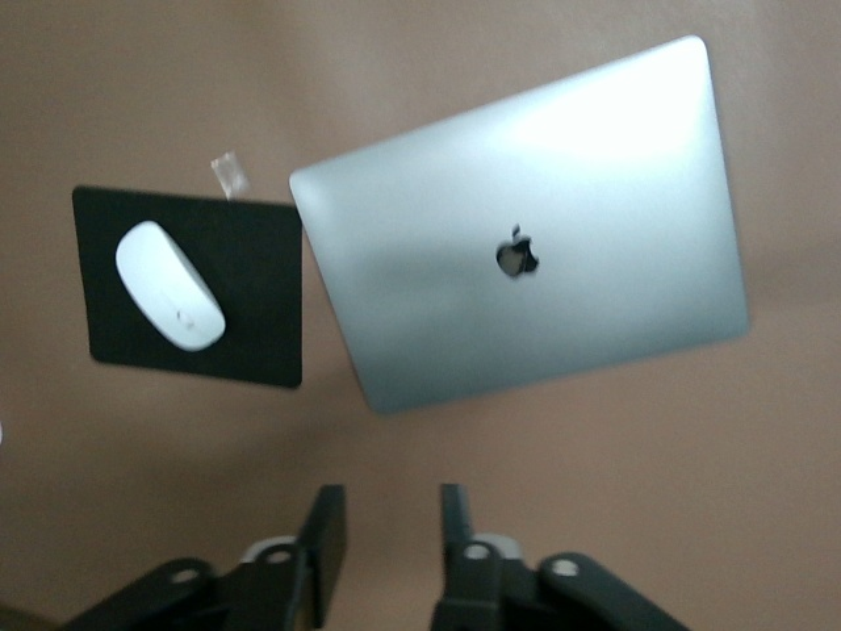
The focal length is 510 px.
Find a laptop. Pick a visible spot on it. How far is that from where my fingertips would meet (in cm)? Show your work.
Where the fingertips would meet: pixel (392, 513), depth ≈ 16.4 cm
Laptop: pixel (539, 235), depth ≈ 37.8 cm
Ahead = object depth − fingertip depth = 37.8 − 16.4 = 21.4 cm
Right of the fingertips ≈ 9.5 cm
Down from the fingertips ≈ -12.5 cm
Distance = √(ahead² + right² + down²) = √(21.4² + 9.5² + (-12.5)²) = 26.5 cm
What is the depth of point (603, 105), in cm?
34.7
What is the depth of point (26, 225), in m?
0.444
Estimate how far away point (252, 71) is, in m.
0.379
